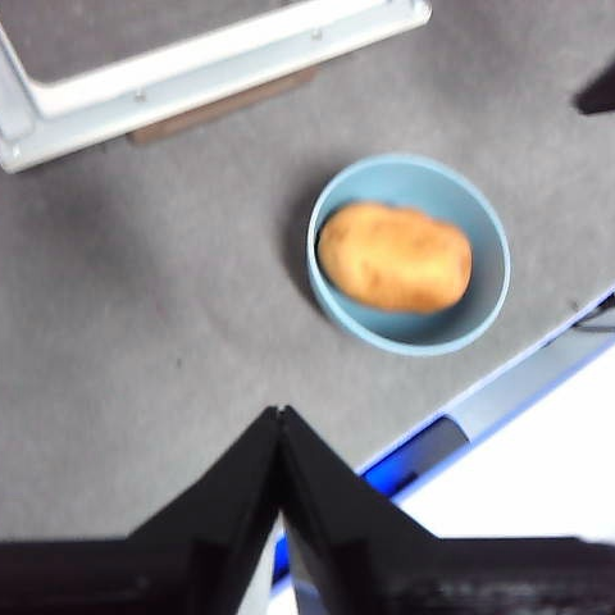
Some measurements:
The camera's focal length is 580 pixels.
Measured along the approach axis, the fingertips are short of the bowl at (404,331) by 23 centimeters.
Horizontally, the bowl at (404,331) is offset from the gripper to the right.
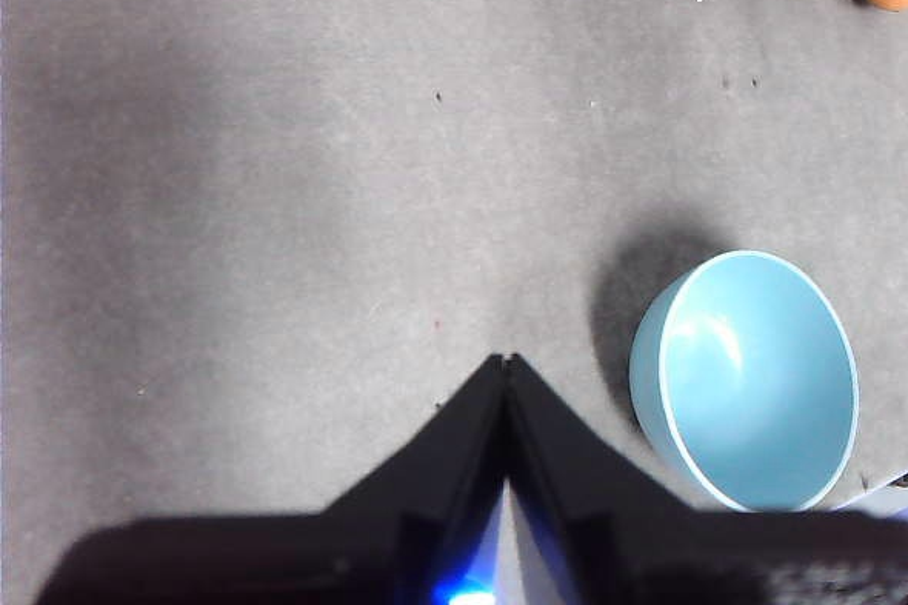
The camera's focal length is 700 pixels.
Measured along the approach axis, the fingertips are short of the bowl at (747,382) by 22 centimeters.
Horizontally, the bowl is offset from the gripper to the right.
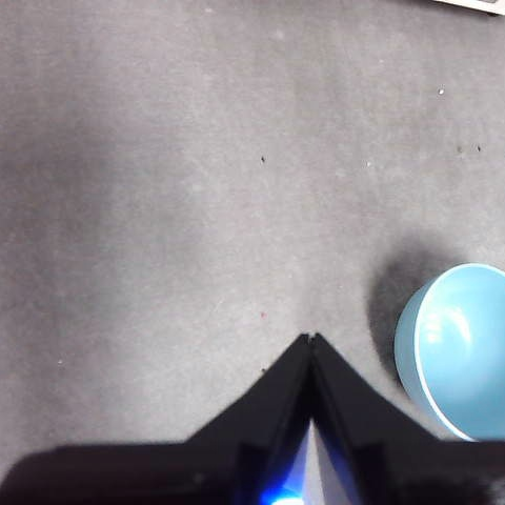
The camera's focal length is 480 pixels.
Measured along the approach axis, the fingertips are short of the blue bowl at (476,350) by 22 centimeters.
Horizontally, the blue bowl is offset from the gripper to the right.
